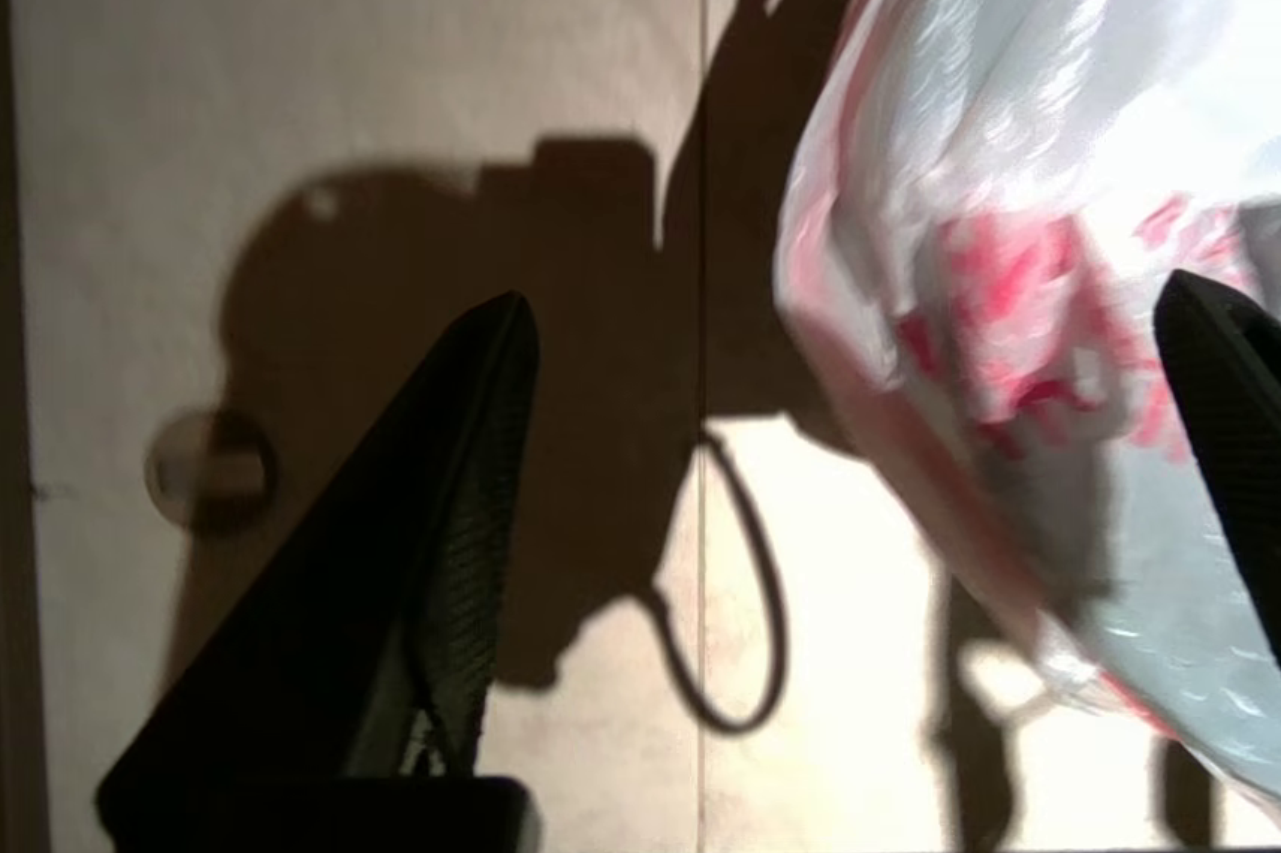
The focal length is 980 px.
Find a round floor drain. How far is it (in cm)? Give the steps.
Location: (211, 455)
Endpoints: (145, 472), (276, 472)
Span in the image = 276 - 145 = 131 px
Physical span: about 5.9 cm
Distance = focal length * physical span / span in the image = 980 * 5.9 / 131 = 44.1 cm
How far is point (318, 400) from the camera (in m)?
0.44
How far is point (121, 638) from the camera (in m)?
0.45
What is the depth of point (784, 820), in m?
0.46
